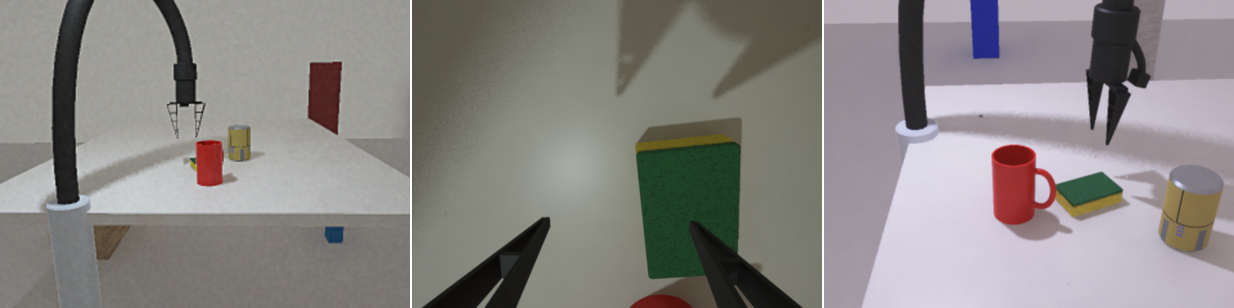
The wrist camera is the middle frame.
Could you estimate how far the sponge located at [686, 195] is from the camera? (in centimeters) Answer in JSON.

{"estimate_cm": 16.7}

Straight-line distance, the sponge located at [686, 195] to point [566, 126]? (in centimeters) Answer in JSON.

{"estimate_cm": 9.6}

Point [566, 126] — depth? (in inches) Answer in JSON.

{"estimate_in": 7.3}

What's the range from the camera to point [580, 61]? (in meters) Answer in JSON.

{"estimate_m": 0.170}

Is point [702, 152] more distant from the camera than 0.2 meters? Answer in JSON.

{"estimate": false}

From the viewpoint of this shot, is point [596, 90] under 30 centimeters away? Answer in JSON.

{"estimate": true}

